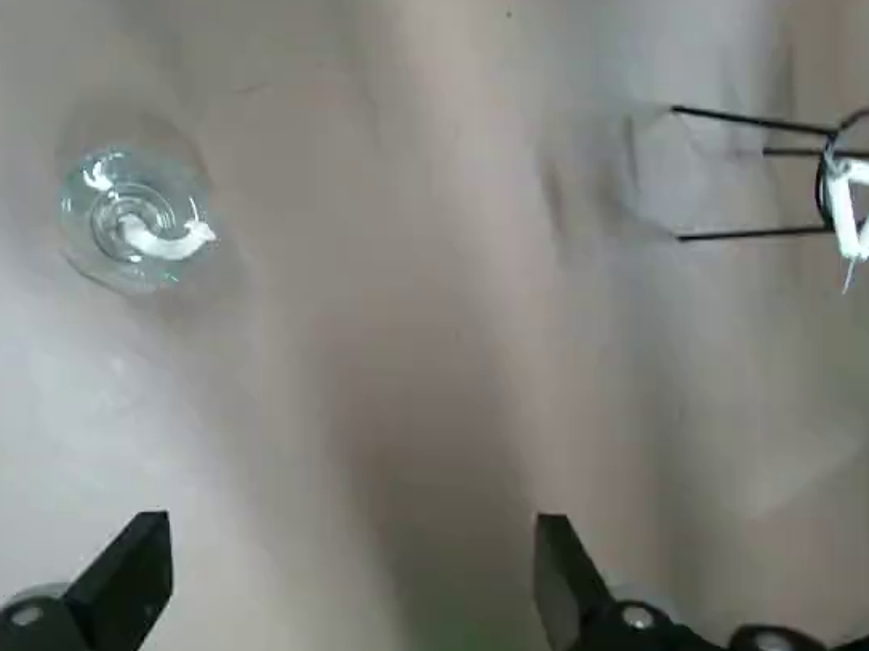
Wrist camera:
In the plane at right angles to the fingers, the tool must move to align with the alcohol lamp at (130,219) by 152mm left and 84mm up.
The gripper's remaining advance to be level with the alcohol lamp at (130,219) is 227mm.
